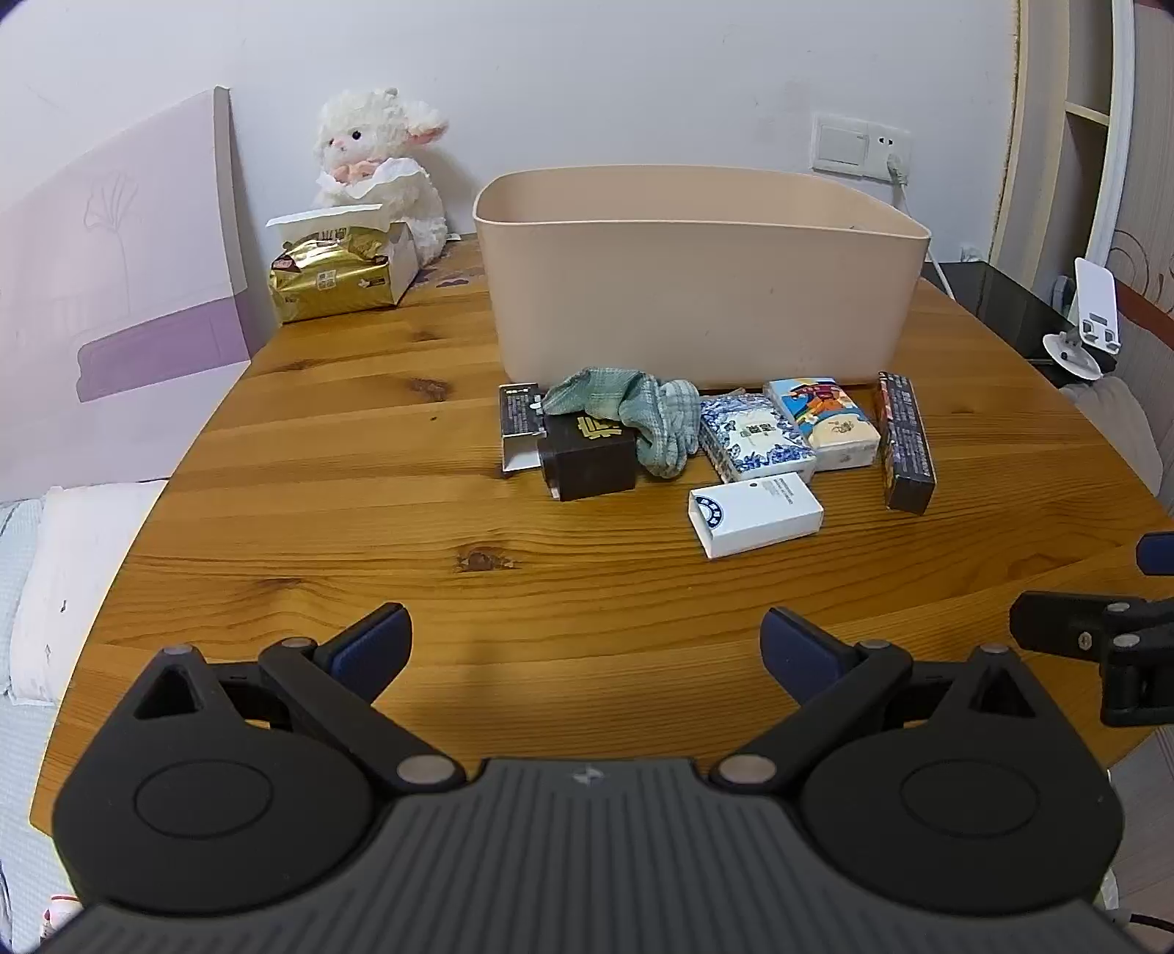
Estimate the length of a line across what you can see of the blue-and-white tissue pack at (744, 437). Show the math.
True span: about 5.7 cm
Opposite edges: (700, 437), (803, 437)
Span in the image = 803 - 700 = 103 px
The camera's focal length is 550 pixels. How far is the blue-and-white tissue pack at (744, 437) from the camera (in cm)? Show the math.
Distance = focal length * true span / span in the image = 550 * 5.7 / 103 = 30.4 cm
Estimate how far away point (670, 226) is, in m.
0.261
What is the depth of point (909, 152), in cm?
62.5
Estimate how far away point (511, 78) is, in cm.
54.2
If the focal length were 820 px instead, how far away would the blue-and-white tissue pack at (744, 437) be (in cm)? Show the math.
Distance = focal length * true span / span in the image = 820 * 5.7 / 103 = 45.4 cm
